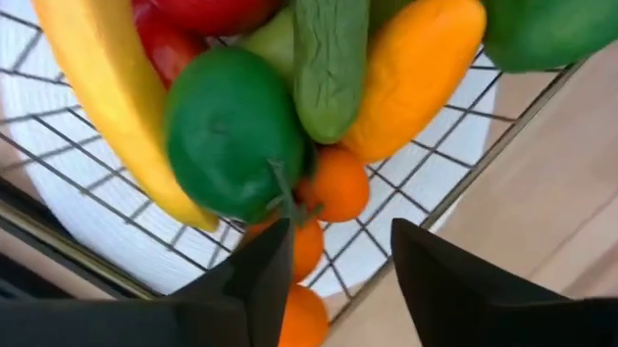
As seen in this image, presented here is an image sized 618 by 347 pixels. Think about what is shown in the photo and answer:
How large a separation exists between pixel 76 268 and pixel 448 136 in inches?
12.63

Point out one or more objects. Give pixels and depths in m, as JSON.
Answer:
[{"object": "cucumber", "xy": [332, 66], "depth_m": 0.134}, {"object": "orange-yellow fruit", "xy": [412, 77], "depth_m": 0.146}, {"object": "banana", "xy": [112, 106], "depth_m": 0.146}]

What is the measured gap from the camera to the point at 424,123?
0.165 metres

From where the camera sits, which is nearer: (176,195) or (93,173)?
(176,195)

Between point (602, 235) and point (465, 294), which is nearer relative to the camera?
point (465, 294)

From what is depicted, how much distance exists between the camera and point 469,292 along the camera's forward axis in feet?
0.198

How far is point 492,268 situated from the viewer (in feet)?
0.222

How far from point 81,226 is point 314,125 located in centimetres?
22.1

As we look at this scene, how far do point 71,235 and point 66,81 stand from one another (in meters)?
0.118

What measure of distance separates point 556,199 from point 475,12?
25.0 centimetres

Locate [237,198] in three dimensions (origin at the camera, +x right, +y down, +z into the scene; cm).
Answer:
(-3.1, 1.1, 13.9)

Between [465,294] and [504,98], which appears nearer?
[465,294]

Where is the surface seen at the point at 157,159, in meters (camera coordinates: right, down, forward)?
(-0.076, -0.007, 0.160)

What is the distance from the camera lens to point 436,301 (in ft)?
0.242

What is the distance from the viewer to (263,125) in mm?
135

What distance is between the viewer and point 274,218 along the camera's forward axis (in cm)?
15.5

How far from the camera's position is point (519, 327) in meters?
0.048

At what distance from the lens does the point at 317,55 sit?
133mm
